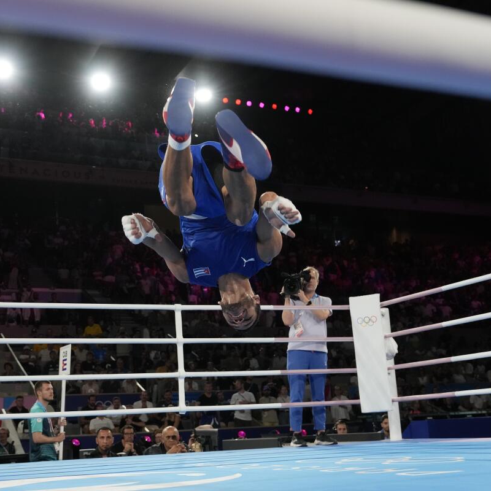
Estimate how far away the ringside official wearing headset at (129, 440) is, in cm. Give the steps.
Edge pixels: (128, 425), (128, 456)
Actual span ≈ 30.0 cm
Span in pixels = 456 - 425 = 31 px
Focal length ≈ 650 px
Distance from the camera = focal length * actual span / span in pixels = 650 * 30.0 / 31 = 629.0 cm
